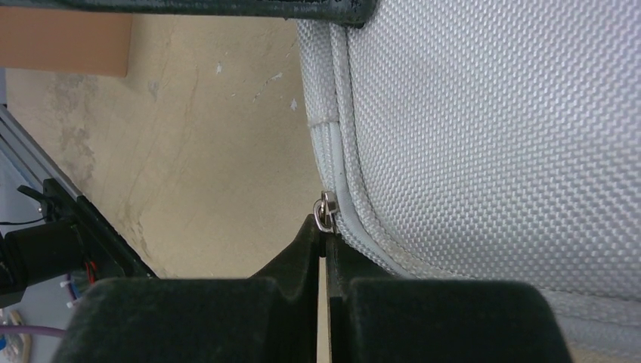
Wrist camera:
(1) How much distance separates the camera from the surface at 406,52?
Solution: 9.5 cm
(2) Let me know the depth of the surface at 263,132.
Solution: 22.2 cm
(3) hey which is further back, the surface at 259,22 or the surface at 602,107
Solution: the surface at 259,22
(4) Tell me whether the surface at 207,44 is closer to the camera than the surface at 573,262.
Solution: no
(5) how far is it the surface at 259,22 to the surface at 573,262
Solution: 20.4 cm
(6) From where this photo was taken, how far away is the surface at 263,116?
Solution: 21.9 cm
